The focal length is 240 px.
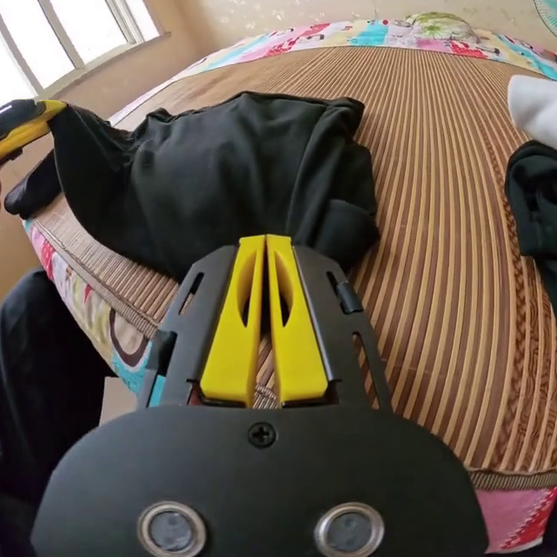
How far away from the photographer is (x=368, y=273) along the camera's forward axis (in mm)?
156

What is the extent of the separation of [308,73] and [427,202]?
1.511ft

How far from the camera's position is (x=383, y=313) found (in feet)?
0.460

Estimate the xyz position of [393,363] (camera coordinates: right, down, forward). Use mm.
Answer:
(63, 48, 123)

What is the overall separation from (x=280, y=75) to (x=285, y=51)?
1.121 ft

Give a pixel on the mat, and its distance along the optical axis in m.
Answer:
(444, 239), 0.152 m

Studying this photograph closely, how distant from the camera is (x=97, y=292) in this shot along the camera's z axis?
0.197 m

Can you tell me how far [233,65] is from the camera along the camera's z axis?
660 mm

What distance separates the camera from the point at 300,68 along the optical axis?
0.448 metres

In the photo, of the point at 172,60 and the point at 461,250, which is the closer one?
the point at 461,250

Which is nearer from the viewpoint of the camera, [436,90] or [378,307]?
[378,307]

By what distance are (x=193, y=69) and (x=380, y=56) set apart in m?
0.939

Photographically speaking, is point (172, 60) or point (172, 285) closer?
point (172, 285)

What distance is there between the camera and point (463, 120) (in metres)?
0.217

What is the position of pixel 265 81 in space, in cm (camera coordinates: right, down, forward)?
(-2.3, -45.1, 44.2)

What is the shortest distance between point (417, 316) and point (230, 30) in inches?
79.83

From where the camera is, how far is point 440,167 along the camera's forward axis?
0.619 ft

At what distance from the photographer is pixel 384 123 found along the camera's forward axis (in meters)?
0.245
